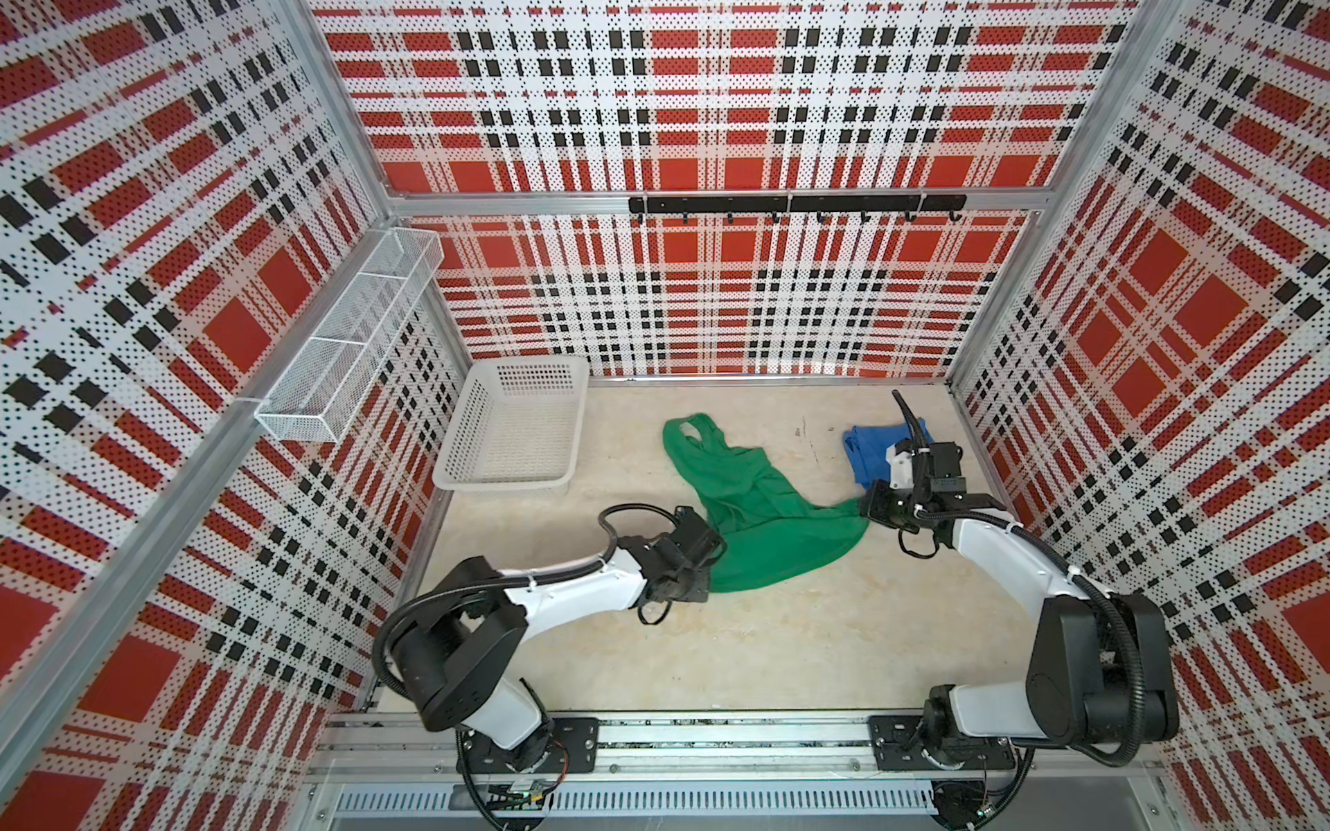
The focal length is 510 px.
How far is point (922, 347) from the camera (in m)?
1.21
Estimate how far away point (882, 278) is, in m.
1.08
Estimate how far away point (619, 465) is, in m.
1.08
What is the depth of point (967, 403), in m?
1.24
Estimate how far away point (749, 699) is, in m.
0.79
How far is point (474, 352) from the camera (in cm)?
121.1
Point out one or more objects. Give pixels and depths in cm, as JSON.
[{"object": "white plastic laundry basket", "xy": [515, 424], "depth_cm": 115.2}]
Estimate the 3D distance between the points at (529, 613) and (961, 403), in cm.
115.0
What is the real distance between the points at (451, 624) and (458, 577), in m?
0.05
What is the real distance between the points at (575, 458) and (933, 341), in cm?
86.4
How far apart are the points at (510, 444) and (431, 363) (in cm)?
24.2
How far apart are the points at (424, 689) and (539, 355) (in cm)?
90.6
